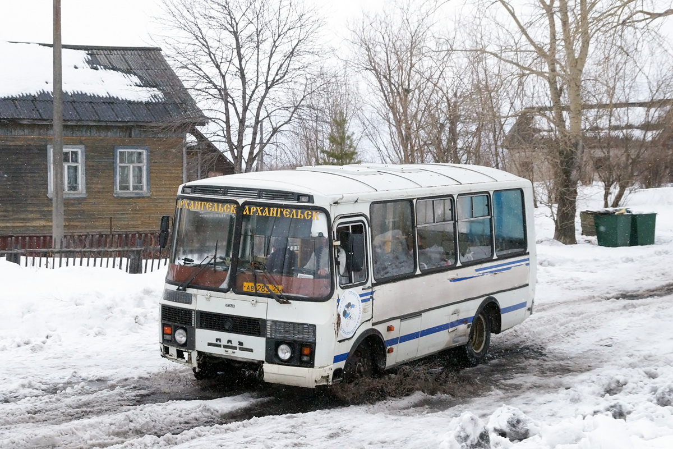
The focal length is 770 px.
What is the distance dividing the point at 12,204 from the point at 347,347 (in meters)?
18.6

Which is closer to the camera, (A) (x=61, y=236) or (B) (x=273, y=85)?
(A) (x=61, y=236)

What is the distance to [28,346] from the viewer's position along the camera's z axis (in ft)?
32.7

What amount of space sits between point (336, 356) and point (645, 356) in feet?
15.4

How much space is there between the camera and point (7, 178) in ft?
76.6

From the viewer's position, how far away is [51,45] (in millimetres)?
27328

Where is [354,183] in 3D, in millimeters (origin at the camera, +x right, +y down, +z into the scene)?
(193, -451, 8398)

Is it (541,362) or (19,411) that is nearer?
(19,411)

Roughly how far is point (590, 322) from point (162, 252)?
1242 cm

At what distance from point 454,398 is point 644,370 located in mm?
2235

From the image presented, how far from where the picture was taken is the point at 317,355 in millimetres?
7449

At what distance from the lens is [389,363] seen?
852 cm

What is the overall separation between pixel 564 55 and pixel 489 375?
14931 mm

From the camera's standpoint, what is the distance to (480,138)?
30125 millimetres

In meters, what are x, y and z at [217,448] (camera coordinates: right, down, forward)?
(-0.99, 1.85, 6.36)

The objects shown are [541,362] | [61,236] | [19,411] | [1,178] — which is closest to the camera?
[19,411]

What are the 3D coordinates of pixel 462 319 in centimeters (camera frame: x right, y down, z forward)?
(161, 121, 980)

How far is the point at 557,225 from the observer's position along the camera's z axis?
2516 centimetres

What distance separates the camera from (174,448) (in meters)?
6.31

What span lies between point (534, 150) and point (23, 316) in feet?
62.0

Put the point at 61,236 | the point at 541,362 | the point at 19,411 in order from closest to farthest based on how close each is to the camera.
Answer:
the point at 19,411
the point at 541,362
the point at 61,236

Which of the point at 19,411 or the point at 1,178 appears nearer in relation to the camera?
the point at 19,411

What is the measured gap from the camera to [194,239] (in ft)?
26.8
